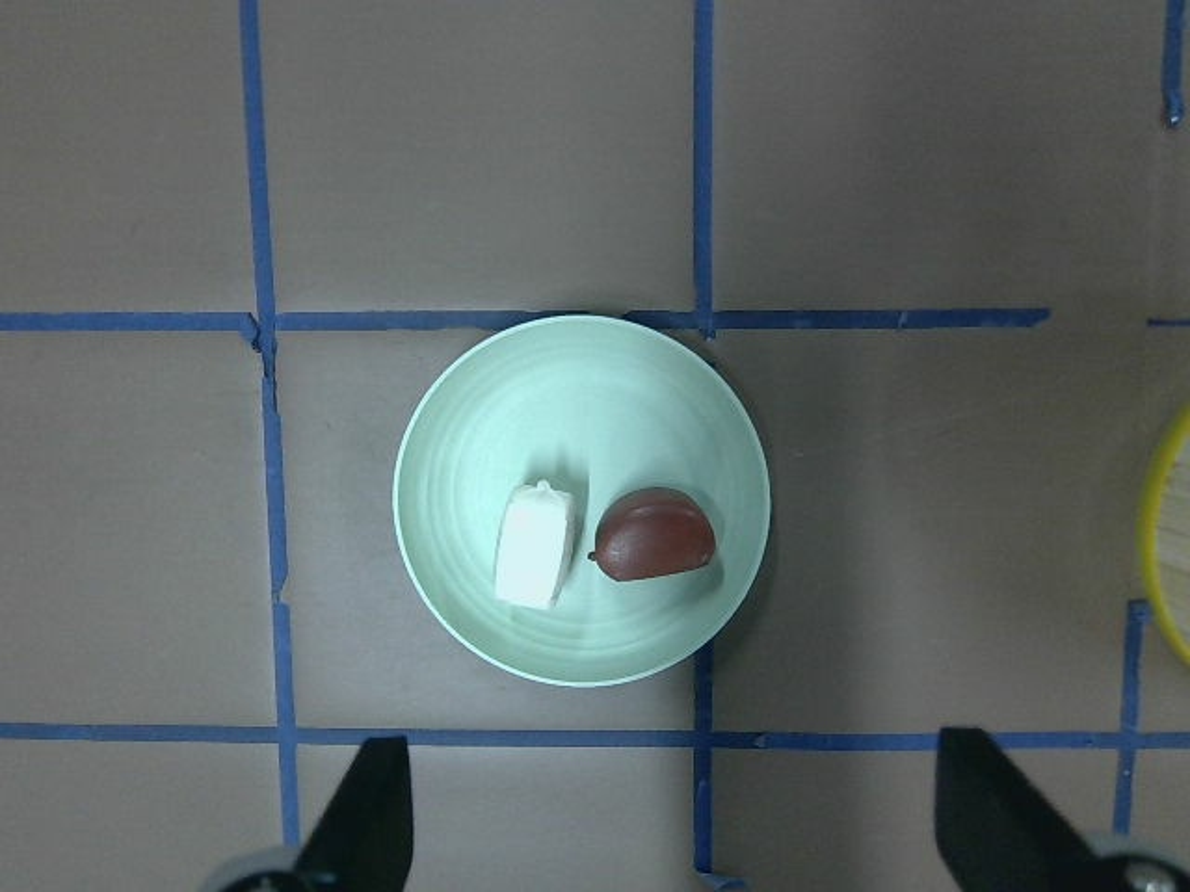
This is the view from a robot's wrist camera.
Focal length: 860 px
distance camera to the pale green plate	477 mm
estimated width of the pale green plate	200 mm
